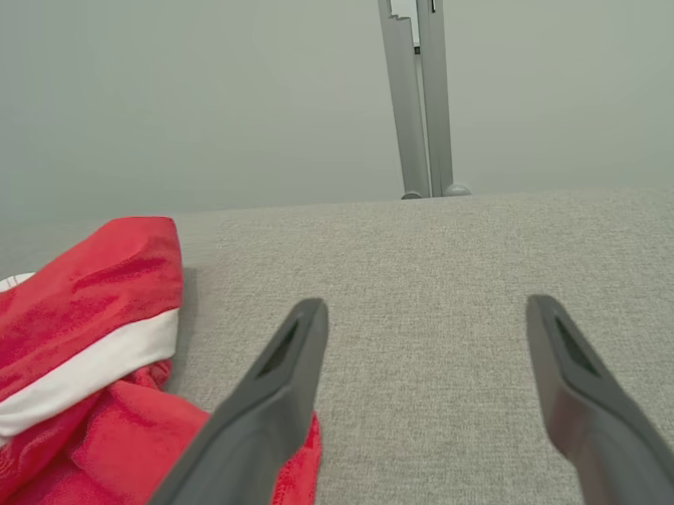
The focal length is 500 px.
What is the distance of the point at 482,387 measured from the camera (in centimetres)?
22.2

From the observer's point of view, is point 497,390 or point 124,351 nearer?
point 497,390

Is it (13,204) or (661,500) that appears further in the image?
(13,204)

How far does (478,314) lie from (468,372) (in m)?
0.043

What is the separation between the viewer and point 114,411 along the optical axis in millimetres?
226

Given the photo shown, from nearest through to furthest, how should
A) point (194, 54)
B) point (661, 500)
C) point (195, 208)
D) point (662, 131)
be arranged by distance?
1. point (661, 500)
2. point (662, 131)
3. point (194, 54)
4. point (195, 208)

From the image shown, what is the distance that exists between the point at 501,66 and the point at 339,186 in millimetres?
281

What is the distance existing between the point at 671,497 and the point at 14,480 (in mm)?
239

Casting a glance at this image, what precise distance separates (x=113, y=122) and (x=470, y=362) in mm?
711

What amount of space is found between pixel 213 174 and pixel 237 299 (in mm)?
505

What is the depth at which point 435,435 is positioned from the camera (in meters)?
0.206

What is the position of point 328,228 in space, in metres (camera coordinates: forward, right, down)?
(0.394, -0.005, -0.019)

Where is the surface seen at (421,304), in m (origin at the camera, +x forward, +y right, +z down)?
(0.280, 0.049, 0.030)

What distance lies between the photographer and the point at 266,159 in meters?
0.751

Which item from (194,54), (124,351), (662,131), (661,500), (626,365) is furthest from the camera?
(194,54)

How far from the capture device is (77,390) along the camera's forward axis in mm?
225

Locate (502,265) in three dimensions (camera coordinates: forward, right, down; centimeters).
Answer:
(30.1, 10.5, 0.8)

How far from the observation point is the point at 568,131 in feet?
2.071

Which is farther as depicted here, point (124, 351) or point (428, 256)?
point (428, 256)

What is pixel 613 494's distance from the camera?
0.060 meters

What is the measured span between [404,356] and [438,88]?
49.4 cm

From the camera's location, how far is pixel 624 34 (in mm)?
556

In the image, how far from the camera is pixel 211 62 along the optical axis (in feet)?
2.276
